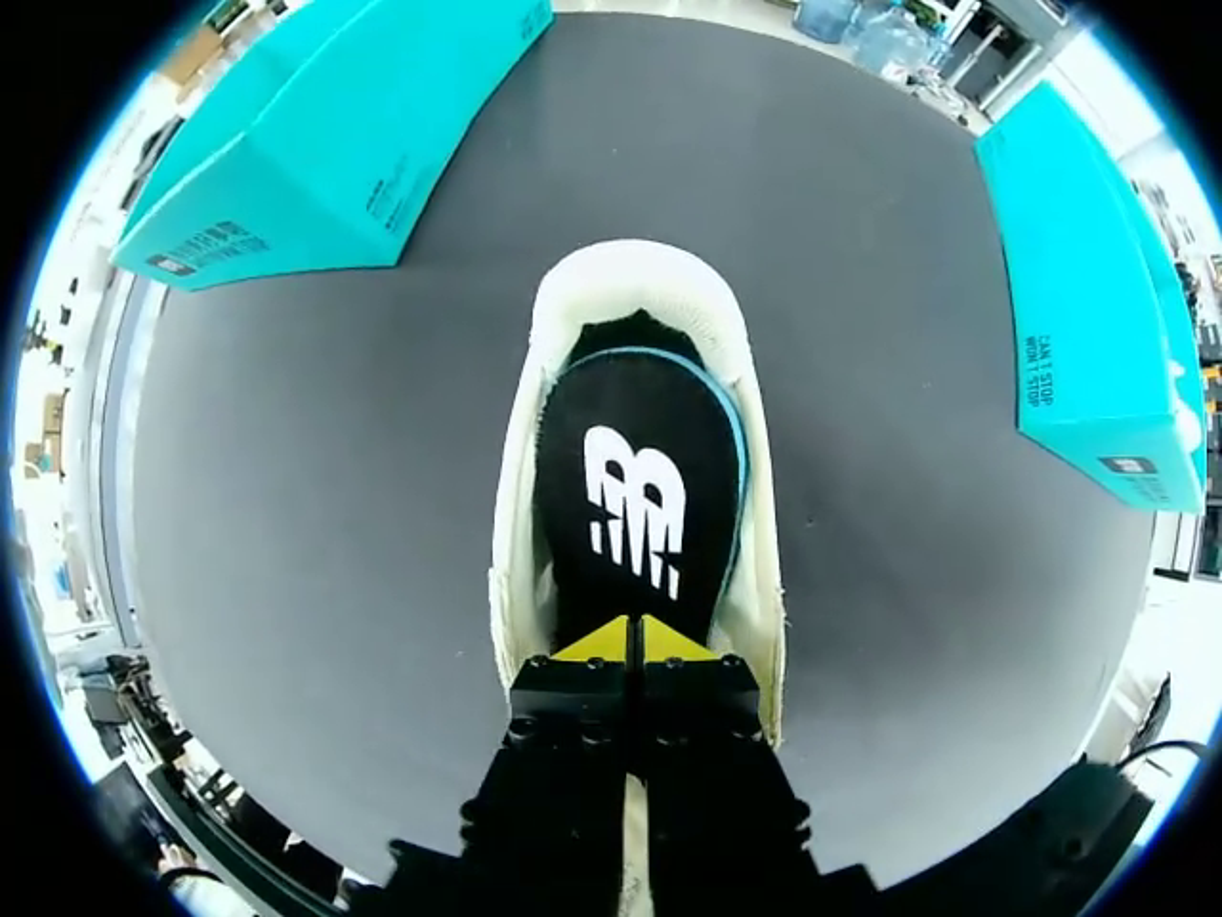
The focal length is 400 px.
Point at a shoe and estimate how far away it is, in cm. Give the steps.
Pixel: (634, 491)
Endpoints: (497, 491), (772, 491)
Size in the image = 772 - 497 = 275 px
Physical size ~ 7.4 cm
Depth = focal length * physical size / size in the image = 400 * 7.4 / 275 = 10.8 cm
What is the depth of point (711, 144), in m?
0.18
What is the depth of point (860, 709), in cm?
18.9
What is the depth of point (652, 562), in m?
0.11
